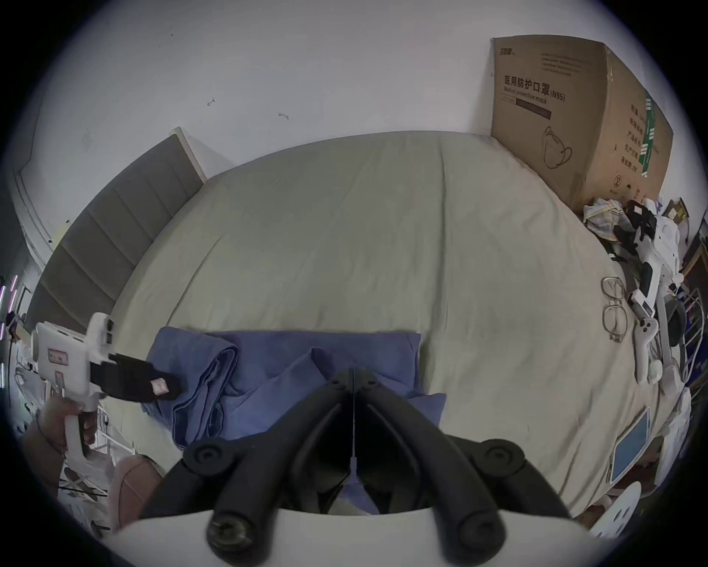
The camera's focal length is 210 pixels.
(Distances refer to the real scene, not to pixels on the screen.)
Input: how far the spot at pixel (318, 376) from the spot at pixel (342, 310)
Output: 98mm
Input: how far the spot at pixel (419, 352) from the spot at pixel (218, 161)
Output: 1266mm
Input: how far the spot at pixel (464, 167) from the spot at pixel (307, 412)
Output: 618mm
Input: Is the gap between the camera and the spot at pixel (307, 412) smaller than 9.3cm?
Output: yes
